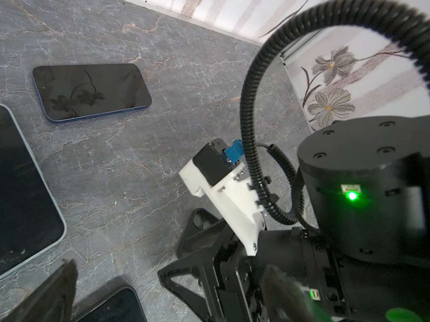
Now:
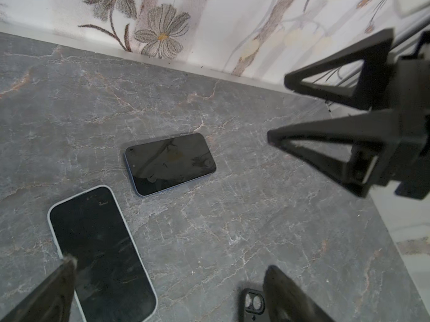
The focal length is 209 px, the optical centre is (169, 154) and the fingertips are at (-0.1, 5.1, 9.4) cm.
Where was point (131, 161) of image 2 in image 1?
[40, 83]
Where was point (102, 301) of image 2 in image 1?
out of view
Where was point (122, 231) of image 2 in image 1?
[22, 155]
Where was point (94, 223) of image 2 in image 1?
out of view
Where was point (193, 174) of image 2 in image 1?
[122, 105]
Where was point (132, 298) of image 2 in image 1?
[33, 225]
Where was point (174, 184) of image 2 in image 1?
[96, 112]
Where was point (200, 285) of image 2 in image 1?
[124, 215]
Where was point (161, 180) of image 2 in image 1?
[78, 106]
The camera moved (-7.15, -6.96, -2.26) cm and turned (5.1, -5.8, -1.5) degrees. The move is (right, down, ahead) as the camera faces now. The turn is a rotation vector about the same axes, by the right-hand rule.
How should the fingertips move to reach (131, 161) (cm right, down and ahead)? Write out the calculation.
Same point in image 1: (40, 83)
Lens distortion: small
Corrected for the turn = (40, 83) rotated by (-5.1, 5.8, 1.5) degrees = (72, 104)
Parallax in x = 72 − 131 = -59 px
Pixels from centre = 72 − 169 = -97 px
Depth = (focal length × move right − pixels from centre × move ahead) ÷ parallax = (209 × (-7.15) − (-97) × (-2.26)) ÷ (-59) = (-1494.35 − 219.22) ÷ (-59) = -1713.57 ÷ (-59) = 29.0 cm
Right of the camera = (x − centre x) × depth ÷ focal length = (131 − 169) × 29.0 ÷ 209 = -5.3 cm
Down from the camera = (y − centre y) × depth ÷ focal length = (161 − 154) × 29.0 ÷ 209 = 1.0 cm
From the fingertips = (right, down, depth) − fingertips = (-5.3, 1.0, 29.0) − (-0.1, 5.1, 9.4) = (-5.2, -4.1, 19.6) cm
Between the fingers? no
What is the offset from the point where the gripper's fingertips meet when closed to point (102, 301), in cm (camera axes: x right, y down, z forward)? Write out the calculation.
Same point in image 1: out of view, so can't triangulate
Depth ≈ 21.6 cm
Right of the camera ≈ -7.1 cm
Down from the camera ≈ 14.2 cm
From the fingertips = (right, down, depth) − fingertips = (-7.1, 14.2, 21.6) − (-0.1, 5.1, 9.4) = (-7.0, 9.1, 12.2) cm
Between the fingers? no
